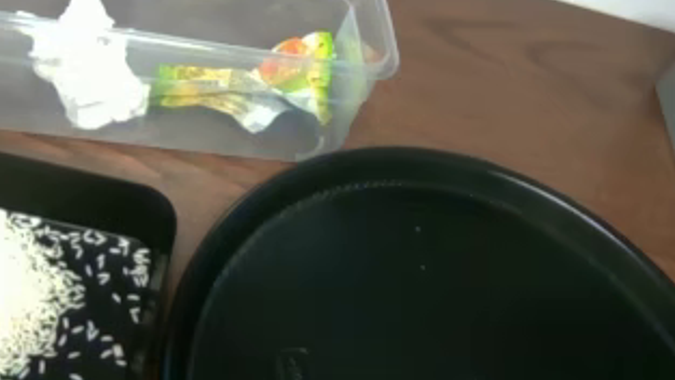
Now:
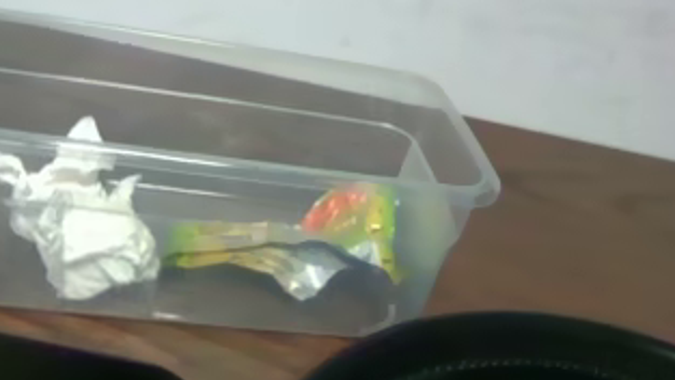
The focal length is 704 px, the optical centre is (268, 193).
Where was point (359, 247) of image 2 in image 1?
[300, 92]
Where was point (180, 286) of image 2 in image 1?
[163, 120]
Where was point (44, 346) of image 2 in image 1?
[70, 169]
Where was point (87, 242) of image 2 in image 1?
[94, 94]
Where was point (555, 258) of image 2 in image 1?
[462, 99]
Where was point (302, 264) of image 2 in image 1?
[255, 106]
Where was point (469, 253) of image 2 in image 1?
[392, 94]
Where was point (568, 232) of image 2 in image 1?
[480, 76]
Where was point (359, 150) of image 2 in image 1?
[308, 9]
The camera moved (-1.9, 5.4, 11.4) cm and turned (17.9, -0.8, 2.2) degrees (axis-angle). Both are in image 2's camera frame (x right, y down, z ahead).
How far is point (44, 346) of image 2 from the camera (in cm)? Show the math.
Match in image 1: (70, 169)
Lens distortion: small
Without the rotation = (70, 169) rotated by (-17.9, 0.8, -2.2) degrees = (76, 402)
Parallax in y = 402 - 346 = 56 px
Pixels from centre = 402 - 193 = 209 px
Depth = (focal length * move down - pixels from centre * move ahead) / parallax = (704 * 5.4 - 209 * 11.4) / 56 = (3801.6 - 2382.6) / 56 = 1419 / 56 = 25.3 cm
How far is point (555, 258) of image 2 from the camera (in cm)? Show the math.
Match in image 1: (462, 99)
Lens distortion: small
Without the rotation = (462, 99) rotated by (-17.9, 0.8, -2.2) degrees = (474, 313)
Parallax in x = 474 - 555 = -81 px
Pixels from centre = 474 - 268 = 206 px
Depth = (focal length * move right - pixels from centre * move ahead) / parallax = (704 * (-1.9) - 206 * 11.4) / (-81) = (-1337.6 - 2348.4) / (-81) = -3686 / (-81) = 45.5 cm
